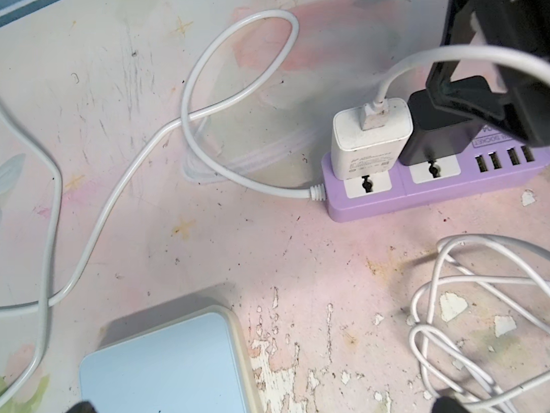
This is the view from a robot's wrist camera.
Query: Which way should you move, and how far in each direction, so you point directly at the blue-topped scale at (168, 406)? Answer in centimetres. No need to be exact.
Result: 7 cm to the left, then 14 cm down
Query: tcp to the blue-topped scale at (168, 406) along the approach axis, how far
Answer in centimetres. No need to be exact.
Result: 10 cm
